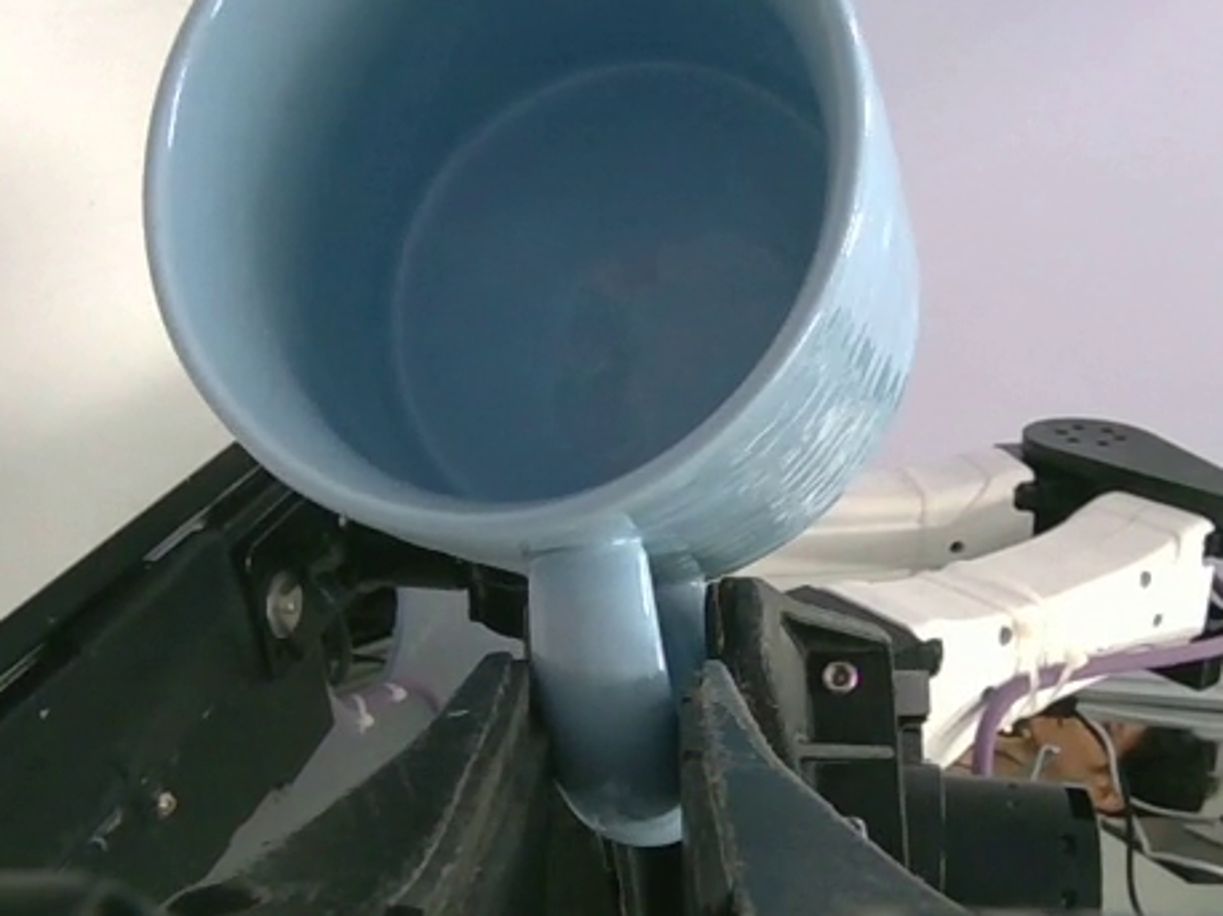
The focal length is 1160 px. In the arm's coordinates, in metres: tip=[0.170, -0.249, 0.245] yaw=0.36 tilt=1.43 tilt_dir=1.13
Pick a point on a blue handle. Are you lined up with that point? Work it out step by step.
Blue handle: at (594, 623)
Where the gripper would land if lowered straight down: left of the image
Offset right in the image ~ -0.019 m, ignoring height (the point only appears right of the landing spot because of the viewpoint)
Offset up in the image ~ 0.011 m
Image right, in the arm's axes = (cos(yaw), sin(yaw)) = (cos(0.36), sin(0.36)) = (0.936, 0.352)
Image up, in the arm's axes = (-sin(yaw), cos(yaw)) = (-0.352, 0.936)
Move = offset right * image right + offset up * image up = -0.019 * (0.936, 0.352) + 0.011 * (-0.352, 0.936) = (-0.022, 0.004) m
Target = tip + move = (0.170, -0.249) + (-0.022, 0.004) = (0.148, -0.245) m
Length of the move = sqrt((-0.022)**2 + 0.004**2) = 0.022 m
Lined up (within 0.02 m)? 0.022 >= 0.02, so no
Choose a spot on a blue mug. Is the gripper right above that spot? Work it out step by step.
Blue mug: at (532, 236)
Where the gripper would land if lowered straight down: left of the image
Offset right in the image ~ 0.026 m
Offset up in the image ~ 0.060 m
Image right, in the arm's axes = (cos(yaw), sin(yaw)) = (cos(0.36), sin(0.36)) = (0.936, 0.352)
Image up, in the arm's axes = (-sin(yaw), cos(yaw)) = (-0.352, 0.936)
Move = offset right * image right + offset up * image up = 0.026 * (0.936, 0.352) + 0.060 * (-0.352, 0.936) = (0.003, 0.065) m
Target = tip + move = (0.170, -0.249) + (0.003, 0.065) = (0.173, -0.184) m
Length of the move = sqrt(0.003**2 + 0.065**2) = 0.065 m
Lined up (within 0.02 m)? 0.065 >= 0.02, so no
